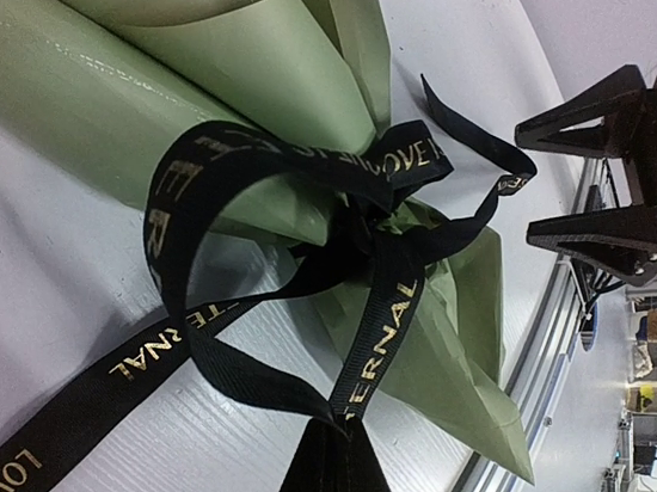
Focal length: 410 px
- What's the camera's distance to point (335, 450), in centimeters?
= 7.7
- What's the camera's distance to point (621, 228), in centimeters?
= 14.6
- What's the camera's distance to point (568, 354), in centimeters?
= 40.3
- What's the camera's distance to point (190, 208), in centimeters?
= 8.1
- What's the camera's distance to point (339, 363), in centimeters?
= 21.0
